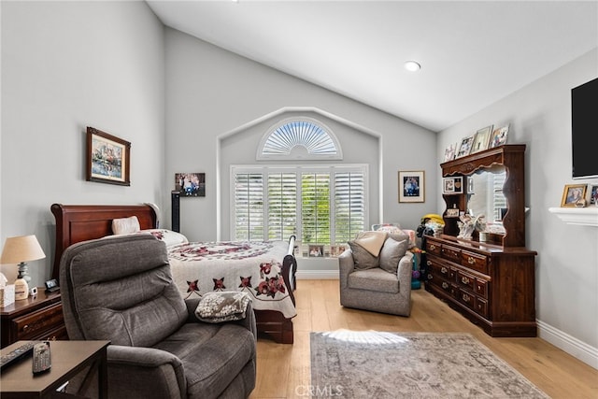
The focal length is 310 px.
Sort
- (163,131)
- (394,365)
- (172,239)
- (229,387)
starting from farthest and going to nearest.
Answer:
(163,131) > (172,239) > (394,365) > (229,387)

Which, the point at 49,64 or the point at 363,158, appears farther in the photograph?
the point at 363,158

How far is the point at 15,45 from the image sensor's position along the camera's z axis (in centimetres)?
237

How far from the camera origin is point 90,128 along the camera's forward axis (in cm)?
319

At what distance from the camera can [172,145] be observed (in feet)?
16.8

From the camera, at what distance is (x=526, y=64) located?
2775 mm

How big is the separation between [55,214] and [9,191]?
1.35ft

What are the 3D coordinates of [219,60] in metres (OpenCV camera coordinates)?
(-1.32, -2.29, 5.10)

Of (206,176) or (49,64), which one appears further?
(206,176)

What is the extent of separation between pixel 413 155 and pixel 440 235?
1480 millimetres

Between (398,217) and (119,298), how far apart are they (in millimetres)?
4301

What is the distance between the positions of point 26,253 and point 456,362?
10.6 feet

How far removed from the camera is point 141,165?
14.3 feet

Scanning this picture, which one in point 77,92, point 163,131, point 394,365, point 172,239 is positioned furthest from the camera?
point 163,131

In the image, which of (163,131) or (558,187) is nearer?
(558,187)

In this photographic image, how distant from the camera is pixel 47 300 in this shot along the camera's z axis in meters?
2.12

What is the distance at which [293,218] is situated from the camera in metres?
5.30

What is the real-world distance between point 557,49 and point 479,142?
1261 millimetres

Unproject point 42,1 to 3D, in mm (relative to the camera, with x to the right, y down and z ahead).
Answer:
(-2179, -1683, 2631)

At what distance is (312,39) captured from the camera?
371 centimetres

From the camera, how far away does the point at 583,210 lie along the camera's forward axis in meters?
2.23

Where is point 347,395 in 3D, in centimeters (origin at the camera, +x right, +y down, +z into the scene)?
(32, 129, 204)

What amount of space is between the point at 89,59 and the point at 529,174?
15.2 ft
